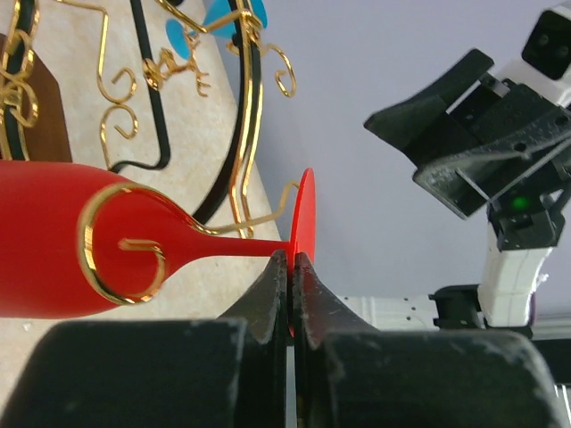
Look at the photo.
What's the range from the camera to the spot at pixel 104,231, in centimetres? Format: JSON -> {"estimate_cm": 14.8}
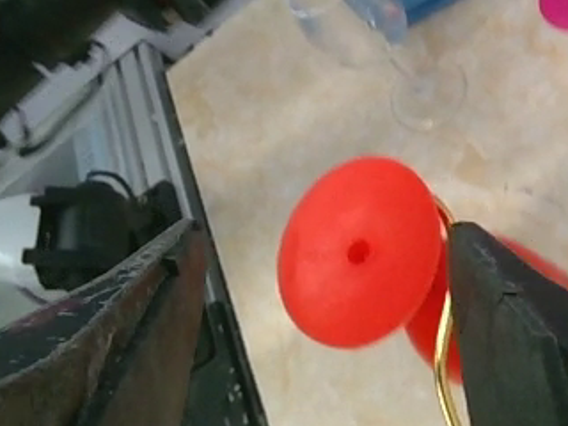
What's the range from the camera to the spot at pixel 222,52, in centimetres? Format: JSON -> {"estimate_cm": 74.4}
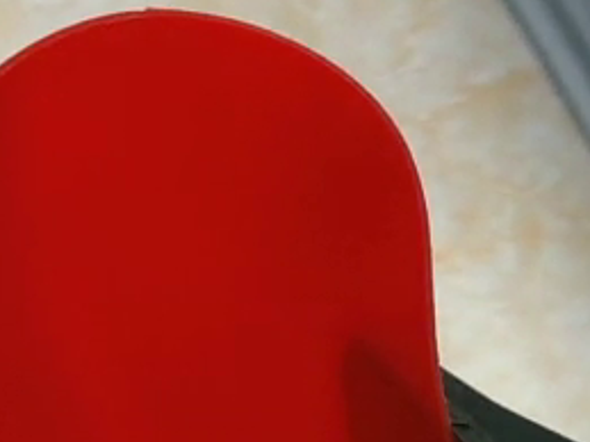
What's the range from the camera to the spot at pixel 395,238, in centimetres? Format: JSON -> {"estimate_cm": 11.8}
